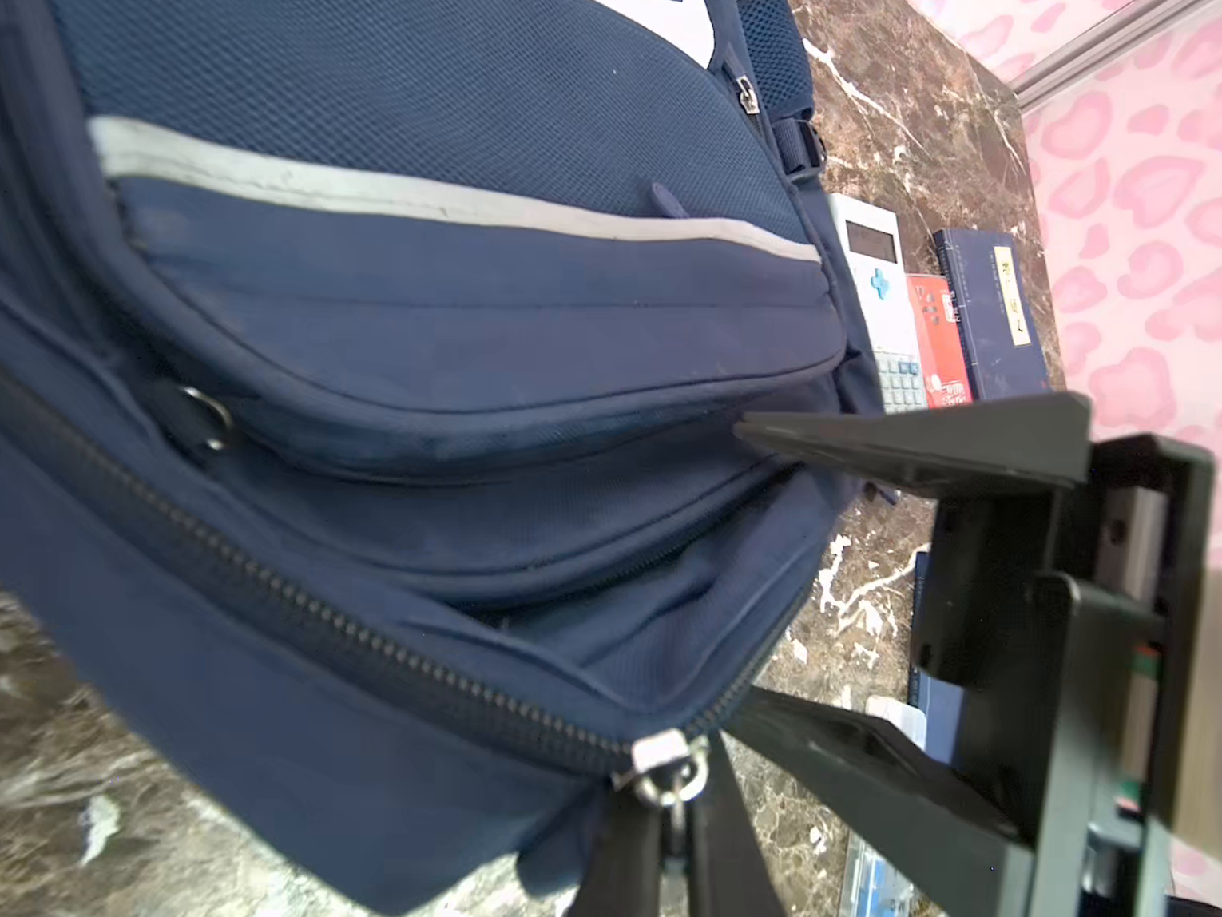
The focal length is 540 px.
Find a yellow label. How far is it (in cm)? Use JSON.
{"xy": [1002, 252], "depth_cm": 53.3}
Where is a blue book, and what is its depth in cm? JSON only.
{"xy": [1002, 348], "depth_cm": 50.5}
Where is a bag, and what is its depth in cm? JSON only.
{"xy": [384, 261], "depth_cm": 10.7}
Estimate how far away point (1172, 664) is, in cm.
10.7
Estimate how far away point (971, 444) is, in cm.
12.0
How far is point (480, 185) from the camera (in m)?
0.133
